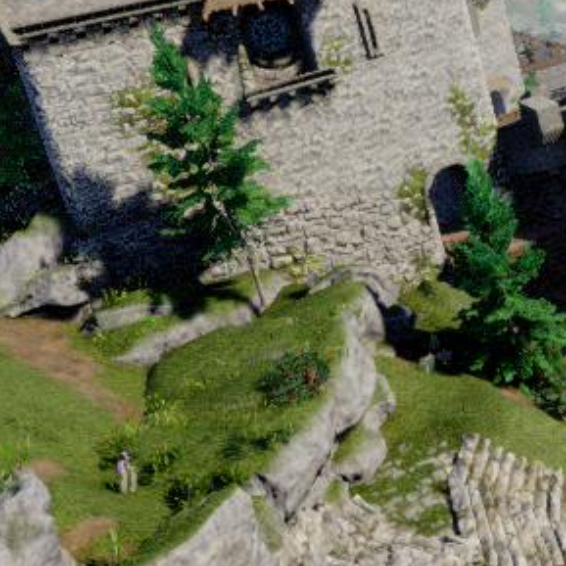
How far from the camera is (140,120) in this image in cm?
2472

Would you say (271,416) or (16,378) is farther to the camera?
(16,378)

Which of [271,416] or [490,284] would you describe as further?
[490,284]

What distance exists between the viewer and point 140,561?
11.9 metres

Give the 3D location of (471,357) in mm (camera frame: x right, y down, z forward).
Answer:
(6590, 2438, 22157)

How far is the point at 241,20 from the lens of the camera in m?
25.4

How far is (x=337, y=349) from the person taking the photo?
1916 cm

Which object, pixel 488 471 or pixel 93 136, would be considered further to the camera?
pixel 93 136

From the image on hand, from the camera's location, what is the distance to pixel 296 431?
16.3 meters

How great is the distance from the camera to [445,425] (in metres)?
18.9

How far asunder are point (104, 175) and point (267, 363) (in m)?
10.6

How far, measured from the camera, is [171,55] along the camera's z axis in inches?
838

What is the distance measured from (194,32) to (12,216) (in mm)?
14664

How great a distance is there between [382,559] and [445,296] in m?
14.8

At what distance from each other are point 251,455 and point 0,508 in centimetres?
587

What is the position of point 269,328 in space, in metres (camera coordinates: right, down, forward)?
(-0.37, 1.30, 21.43)

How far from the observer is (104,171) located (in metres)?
24.8

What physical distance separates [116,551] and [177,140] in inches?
551

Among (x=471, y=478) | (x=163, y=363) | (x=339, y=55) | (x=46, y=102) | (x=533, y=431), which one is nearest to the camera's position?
(x=471, y=478)

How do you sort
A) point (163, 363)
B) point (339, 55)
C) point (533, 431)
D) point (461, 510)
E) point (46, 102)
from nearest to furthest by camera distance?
1. point (461, 510)
2. point (533, 431)
3. point (163, 363)
4. point (46, 102)
5. point (339, 55)

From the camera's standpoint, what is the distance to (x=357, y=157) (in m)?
27.5

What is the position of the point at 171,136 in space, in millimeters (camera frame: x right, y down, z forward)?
(-3933, -5319, 22149)

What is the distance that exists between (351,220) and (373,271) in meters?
4.23
